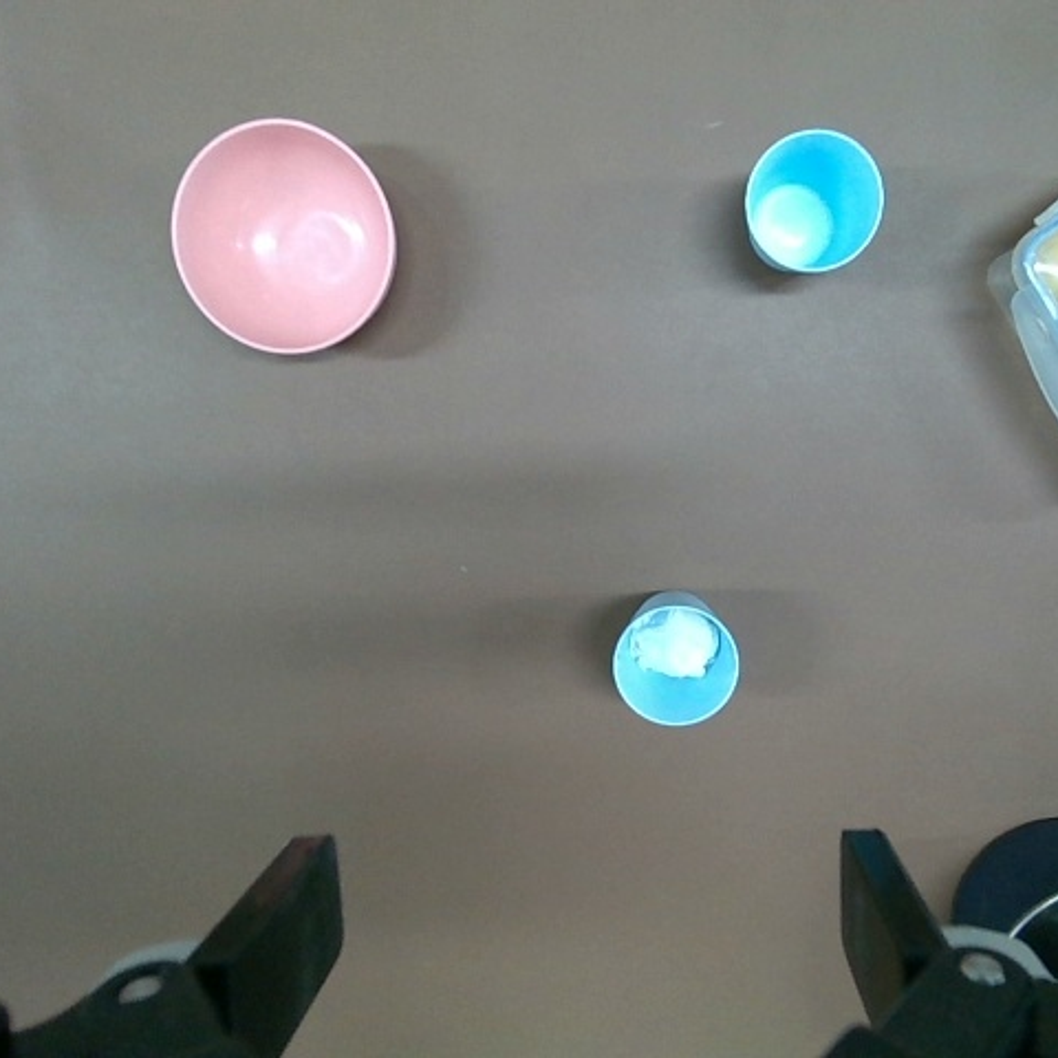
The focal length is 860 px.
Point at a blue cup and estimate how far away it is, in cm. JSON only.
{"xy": [816, 186], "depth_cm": 53.7}
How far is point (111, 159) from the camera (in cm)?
55.0
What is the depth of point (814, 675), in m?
0.605
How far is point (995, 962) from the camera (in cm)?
10.4
